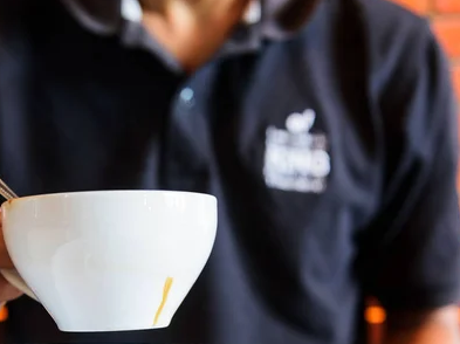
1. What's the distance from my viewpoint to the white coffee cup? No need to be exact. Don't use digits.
Four hundred eighty-eight millimetres
